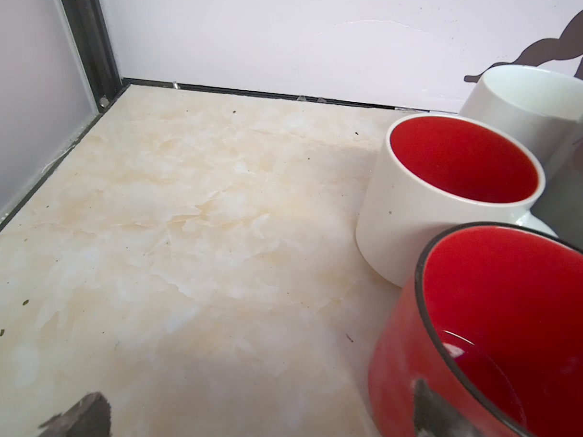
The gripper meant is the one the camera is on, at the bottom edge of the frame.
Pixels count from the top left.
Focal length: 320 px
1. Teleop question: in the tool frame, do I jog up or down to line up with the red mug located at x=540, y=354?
Down.
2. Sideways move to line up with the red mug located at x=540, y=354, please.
Right: 13.6 centimeters.
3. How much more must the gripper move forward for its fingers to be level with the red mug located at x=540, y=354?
5.1 centimeters.
